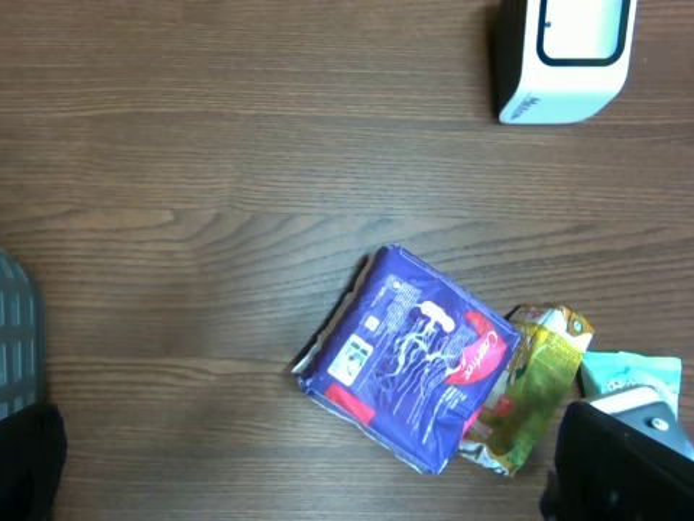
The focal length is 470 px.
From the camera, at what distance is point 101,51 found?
1.301 ft

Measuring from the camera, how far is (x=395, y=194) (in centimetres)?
42.2

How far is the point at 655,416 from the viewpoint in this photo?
0.291 m

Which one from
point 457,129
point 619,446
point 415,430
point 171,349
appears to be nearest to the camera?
point 619,446

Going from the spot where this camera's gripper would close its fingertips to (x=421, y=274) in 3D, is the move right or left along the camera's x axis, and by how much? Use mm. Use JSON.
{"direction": "right", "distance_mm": 65}

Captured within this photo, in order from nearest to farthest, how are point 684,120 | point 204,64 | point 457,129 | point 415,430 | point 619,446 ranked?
point 619,446, point 415,430, point 204,64, point 457,129, point 684,120

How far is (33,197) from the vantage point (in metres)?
0.373

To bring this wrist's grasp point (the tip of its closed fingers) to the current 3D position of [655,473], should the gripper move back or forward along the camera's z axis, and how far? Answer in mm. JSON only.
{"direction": "back", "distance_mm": 24}

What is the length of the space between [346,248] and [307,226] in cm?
3.9

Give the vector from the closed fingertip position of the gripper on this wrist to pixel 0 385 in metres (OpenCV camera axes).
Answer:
(-0.204, 0.043, 0.174)

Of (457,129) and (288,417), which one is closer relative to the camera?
(288,417)

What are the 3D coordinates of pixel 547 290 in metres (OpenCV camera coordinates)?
(0.177, 0.026, 0.434)

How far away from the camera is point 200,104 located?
1.328 ft

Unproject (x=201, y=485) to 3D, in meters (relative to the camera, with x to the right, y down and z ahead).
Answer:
(-0.118, 0.182, 0.368)

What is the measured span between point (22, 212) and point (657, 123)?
58.2 cm

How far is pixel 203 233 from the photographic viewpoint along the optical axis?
0.392 metres

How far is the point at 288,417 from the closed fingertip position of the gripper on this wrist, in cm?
30.8

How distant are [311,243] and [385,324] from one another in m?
0.102

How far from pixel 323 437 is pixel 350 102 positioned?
0.293 metres

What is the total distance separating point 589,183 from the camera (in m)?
0.453

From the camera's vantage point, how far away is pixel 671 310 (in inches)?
17.74

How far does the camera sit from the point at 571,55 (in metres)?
0.387

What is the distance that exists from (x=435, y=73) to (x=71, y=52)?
329mm

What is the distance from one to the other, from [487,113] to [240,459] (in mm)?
374

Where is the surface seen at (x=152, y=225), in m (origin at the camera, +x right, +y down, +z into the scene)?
(-0.166, -0.030, 0.386)

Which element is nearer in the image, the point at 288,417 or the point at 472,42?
the point at 288,417

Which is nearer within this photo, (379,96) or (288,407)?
(288,407)
